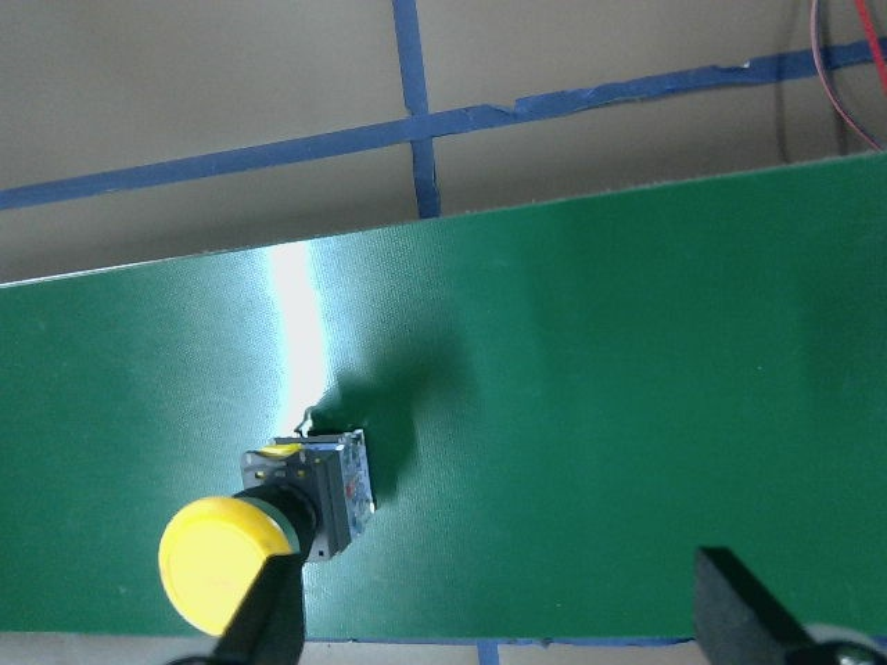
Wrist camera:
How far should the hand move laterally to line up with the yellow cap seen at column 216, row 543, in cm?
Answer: Left: 7.8 cm
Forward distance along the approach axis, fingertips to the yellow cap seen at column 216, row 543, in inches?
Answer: ~0.9 in
